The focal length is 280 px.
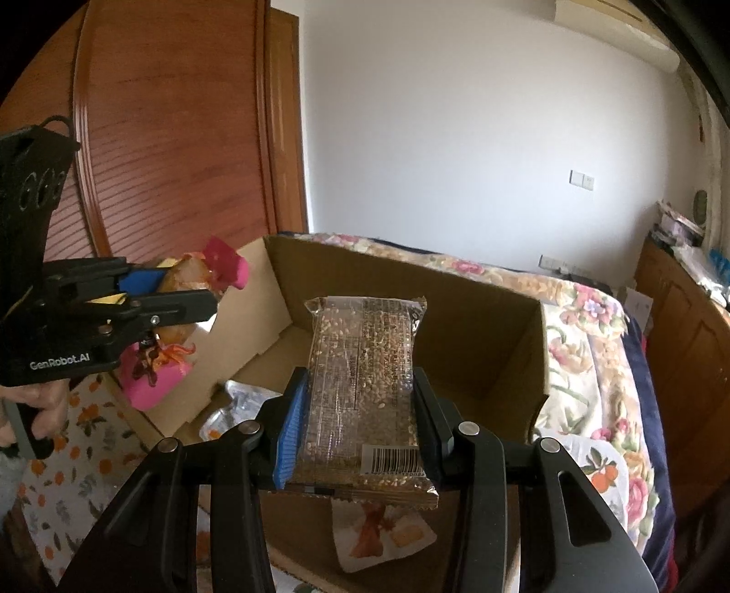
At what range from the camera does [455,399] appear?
26.6 centimetres

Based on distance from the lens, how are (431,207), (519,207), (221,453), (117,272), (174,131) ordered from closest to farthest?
(221,453) < (117,272) < (174,131) < (519,207) < (431,207)

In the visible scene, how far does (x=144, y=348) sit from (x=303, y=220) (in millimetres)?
2131

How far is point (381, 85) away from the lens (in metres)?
1.420

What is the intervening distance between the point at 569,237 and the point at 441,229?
34.99 inches

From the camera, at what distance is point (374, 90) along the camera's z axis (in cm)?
145.9

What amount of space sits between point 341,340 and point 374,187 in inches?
75.94

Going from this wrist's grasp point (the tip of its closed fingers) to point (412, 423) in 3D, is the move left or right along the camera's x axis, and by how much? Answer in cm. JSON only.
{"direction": "right", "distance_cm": 1.8}

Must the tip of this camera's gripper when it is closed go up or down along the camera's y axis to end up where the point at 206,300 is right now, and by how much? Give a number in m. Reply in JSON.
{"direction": "up", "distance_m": 0.038}

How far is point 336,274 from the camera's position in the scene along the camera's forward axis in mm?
290

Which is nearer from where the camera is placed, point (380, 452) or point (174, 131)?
point (380, 452)

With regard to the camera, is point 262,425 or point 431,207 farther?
point 431,207

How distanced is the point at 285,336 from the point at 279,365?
50 millimetres

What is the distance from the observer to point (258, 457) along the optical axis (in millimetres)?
68

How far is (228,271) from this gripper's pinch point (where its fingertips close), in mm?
91

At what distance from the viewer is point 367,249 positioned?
116.5cm

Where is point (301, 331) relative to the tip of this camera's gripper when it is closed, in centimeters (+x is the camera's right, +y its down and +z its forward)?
(-7.5, 0.2, 23.1)

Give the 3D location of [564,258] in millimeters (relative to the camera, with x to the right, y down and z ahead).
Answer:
(1364, -287, 1478)

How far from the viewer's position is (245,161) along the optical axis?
2.900ft

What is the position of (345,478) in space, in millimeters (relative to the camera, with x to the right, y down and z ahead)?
(-4, 60, 82)

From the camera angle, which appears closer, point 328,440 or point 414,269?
point 328,440

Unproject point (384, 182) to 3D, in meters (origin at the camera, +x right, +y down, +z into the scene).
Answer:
(0.182, -0.823, 1.808)

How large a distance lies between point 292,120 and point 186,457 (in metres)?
2.136

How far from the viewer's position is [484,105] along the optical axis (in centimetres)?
123.5

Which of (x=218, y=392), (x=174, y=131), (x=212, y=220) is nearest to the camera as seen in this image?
(x=218, y=392)

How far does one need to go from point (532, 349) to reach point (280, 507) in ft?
0.757

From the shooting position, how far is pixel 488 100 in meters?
1.206
